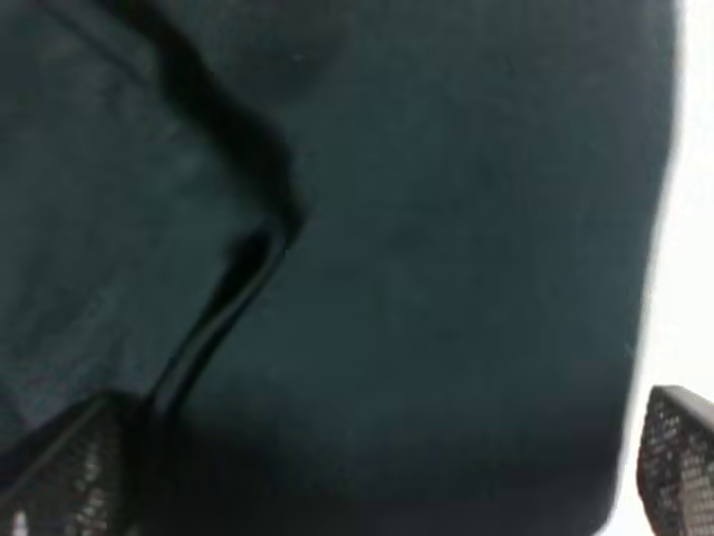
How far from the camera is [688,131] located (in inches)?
5.59

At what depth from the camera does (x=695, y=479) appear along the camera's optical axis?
0.11m

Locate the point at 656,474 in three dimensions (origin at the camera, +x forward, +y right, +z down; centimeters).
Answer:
(12.4, 5.3, 3.7)

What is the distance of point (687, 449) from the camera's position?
0.11m

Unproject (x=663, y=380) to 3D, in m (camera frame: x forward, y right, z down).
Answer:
(0.161, 0.071, 0.026)

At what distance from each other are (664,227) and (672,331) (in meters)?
0.03

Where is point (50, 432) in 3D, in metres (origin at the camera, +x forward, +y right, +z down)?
(0.103, -0.046, 0.025)

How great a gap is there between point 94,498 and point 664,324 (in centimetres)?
12.4

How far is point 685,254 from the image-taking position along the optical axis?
151mm

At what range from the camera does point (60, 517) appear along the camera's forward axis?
104 mm

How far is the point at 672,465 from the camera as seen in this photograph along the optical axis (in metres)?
0.12

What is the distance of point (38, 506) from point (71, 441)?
0.45 inches

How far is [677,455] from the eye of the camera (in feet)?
0.38

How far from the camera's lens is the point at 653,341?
15.8cm

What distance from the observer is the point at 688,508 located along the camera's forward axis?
11.2 centimetres
